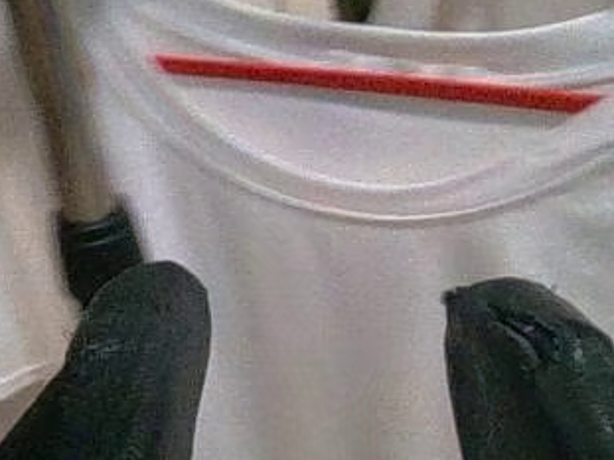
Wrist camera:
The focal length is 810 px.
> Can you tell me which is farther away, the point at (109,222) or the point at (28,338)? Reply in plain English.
From the camera's viewpoint, the farther of the point at (109,222) and the point at (28,338) is the point at (28,338).
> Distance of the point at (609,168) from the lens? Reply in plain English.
From the lens, the point at (609,168) is about 26.8 centimetres away.
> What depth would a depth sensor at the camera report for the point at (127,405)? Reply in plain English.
Measured from the camera, the point at (127,405) is 6.9 centimetres away.
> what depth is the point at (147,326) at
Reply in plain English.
In this image, the depth of the point at (147,326) is roughly 7.9 centimetres.
